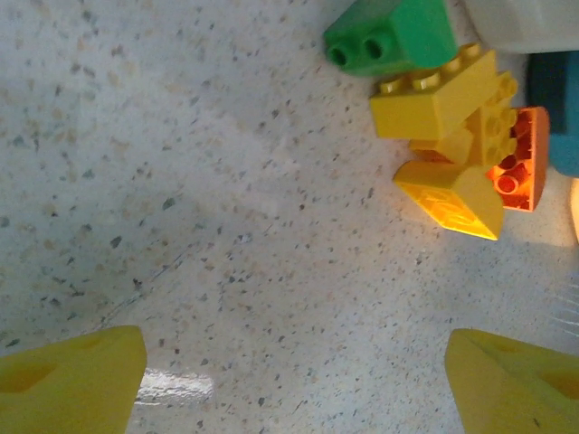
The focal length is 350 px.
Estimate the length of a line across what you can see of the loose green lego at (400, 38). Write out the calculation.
Real size ≈ 4.8 cm
Endpoints: (324, 38), (455, 38)
Apparent size = 455 - 324 = 131 px
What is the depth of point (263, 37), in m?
0.118
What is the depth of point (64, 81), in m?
0.088
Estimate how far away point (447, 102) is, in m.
0.135
